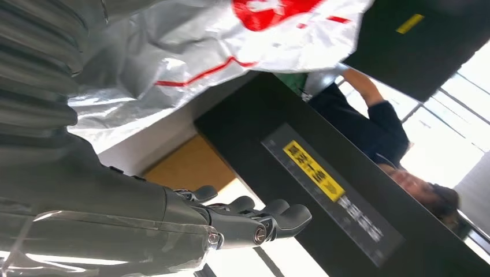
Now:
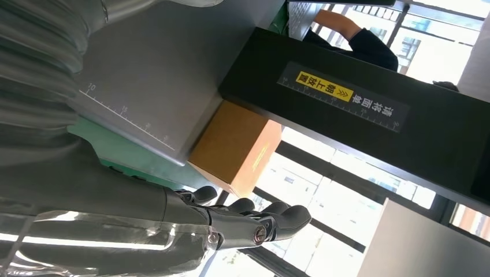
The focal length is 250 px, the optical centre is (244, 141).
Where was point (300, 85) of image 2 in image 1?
[286, 157]
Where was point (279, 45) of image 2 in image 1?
[282, 100]
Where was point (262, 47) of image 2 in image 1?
[261, 94]
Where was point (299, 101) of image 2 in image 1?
[276, 177]
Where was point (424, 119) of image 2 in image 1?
[414, 261]
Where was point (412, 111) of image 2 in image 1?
[403, 245]
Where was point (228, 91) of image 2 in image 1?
[203, 130]
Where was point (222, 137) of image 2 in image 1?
[179, 177]
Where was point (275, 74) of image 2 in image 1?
[263, 133]
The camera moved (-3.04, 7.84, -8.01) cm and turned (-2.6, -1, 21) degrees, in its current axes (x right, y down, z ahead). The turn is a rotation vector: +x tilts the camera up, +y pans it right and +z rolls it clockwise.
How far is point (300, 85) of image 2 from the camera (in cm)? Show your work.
Same point in image 1: (286, 157)
Lens distortion: small
With the camera's turn undone = (286, 157) rotated by (2.6, 1, -21) degrees = (291, 129)
Parallax in y = 129 - 85 = 44 px
Pixels from centre = 129 - 141 = -12 px
Depth = (focal length × move down - pixels from centre × move ahead) / parallax = (250 × 7.84 - (-12) × (-8.01)) / 44 = (1960 - 96.12) / 44 = 1863.88 / 44 = 42.4 cm
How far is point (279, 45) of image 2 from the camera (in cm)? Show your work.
Same point in image 1: (282, 100)
Lens distortion: small
With the camera's turn undone = (282, 100) rotated by (2.6, 1, -21) degrees = (267, 77)
Parallax in y = 77 - 45 = 32 px
Pixels from centre = 77 - 141 = -64 px
Depth = (focal length × move down - pixels from centre × move ahead) / parallax = (250 × 7.84 - (-64) × (-8.01)) / 32 = (1960 - 512.64) / 32 = 1447.36 / 32 = 45.2 cm
